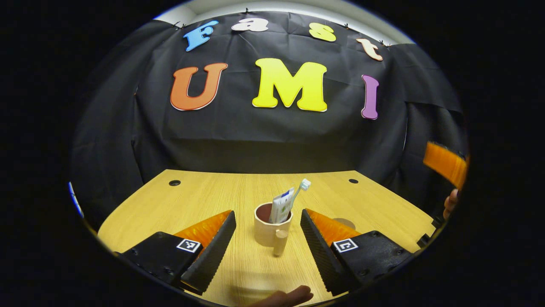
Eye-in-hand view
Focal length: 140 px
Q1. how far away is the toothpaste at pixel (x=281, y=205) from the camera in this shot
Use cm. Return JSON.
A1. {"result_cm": 18.3}

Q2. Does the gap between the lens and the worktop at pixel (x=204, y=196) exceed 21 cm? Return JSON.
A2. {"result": true}

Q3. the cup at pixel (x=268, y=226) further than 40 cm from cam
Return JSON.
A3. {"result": false}

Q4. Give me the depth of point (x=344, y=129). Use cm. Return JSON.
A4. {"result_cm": 60.0}

